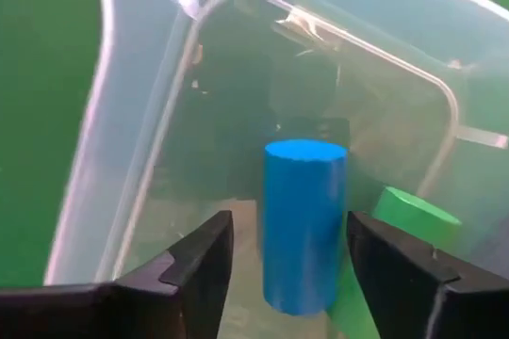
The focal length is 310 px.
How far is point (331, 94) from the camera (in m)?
0.132
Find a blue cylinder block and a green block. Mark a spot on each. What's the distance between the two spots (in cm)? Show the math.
Blue cylinder block: at (303, 221), depth ≈ 11.0 cm
Green block: at (412, 218), depth ≈ 11.6 cm
Difference across the image ≈ 4.2 cm
Depth difference = 11.6 − 11.0 = 0.6 cm
Distance = √(difference across the image² + depth difference²) = √(4.2² + 0.6²) = 4.2 cm
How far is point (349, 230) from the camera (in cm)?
10.4
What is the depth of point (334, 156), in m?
0.109
